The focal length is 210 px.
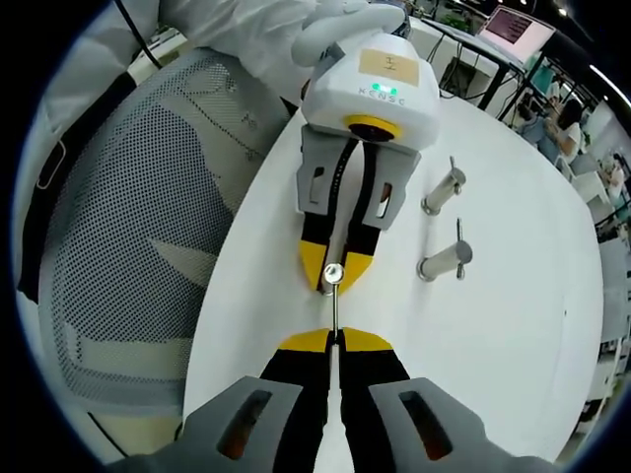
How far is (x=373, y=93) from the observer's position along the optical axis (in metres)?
0.070

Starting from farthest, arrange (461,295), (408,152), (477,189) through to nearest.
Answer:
1. (477,189)
2. (461,295)
3. (408,152)

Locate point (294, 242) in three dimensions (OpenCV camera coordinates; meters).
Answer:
(-0.032, 0.004, 0.199)

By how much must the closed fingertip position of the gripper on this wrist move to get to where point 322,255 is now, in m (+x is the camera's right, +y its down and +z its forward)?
(-0.008, -0.049, 0.032)

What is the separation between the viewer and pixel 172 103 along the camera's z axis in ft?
0.445

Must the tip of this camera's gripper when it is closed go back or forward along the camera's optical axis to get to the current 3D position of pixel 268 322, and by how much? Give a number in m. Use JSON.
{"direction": "forward", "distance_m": 0.045}

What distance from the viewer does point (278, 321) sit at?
171 mm

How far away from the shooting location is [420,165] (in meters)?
0.248

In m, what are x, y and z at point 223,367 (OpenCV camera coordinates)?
(-0.097, 0.119, 0.150)

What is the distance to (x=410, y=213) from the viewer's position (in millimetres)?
219

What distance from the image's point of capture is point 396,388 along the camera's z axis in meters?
0.052

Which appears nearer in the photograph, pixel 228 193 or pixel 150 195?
pixel 150 195

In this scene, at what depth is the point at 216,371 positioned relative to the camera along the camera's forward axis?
5.79 inches

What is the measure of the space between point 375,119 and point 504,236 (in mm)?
274

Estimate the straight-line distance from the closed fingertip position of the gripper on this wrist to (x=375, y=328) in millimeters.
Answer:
65

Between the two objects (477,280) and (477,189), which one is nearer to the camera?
(477,280)

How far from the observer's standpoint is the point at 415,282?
0.191 meters

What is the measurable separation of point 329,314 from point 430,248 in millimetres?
125

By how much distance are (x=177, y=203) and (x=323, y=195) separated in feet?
0.551

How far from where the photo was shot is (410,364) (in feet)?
0.530

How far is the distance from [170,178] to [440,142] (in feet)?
1.221

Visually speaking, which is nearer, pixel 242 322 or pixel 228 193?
pixel 242 322

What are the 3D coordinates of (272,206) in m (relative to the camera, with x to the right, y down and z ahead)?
(-0.058, -0.034, 0.212)

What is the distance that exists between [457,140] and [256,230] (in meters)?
0.347

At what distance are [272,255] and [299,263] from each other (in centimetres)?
2.7

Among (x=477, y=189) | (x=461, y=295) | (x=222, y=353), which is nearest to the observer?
(x=222, y=353)

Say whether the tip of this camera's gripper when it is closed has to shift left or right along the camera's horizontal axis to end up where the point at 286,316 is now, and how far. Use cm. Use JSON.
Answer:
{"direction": "left", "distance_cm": 4.0}
